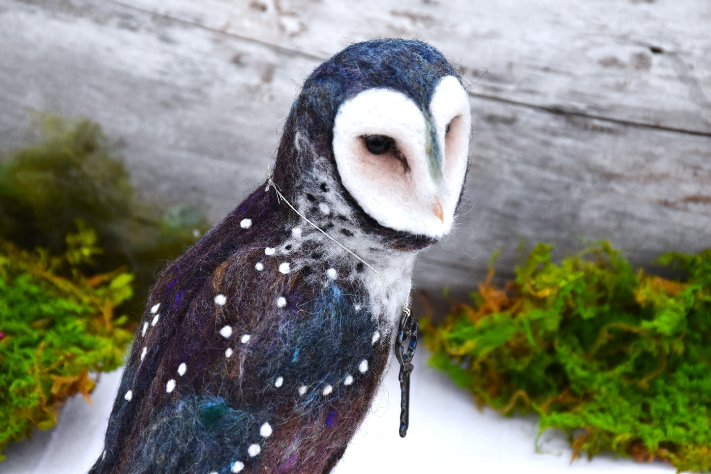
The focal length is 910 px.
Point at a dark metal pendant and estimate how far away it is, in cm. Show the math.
Location: (405, 362)
Edges: (402, 437), (408, 309)
Span in pixels = sqrt((408 - 402)^2 + (437 - 309)^2) = 128 px
Real span: about 3.0 cm
Depth = focal length * real span / span in pixels = 910 * 3.0 / 128 = 21.3 cm
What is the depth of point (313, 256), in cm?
19.8
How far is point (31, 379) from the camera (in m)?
0.262
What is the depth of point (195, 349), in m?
0.194
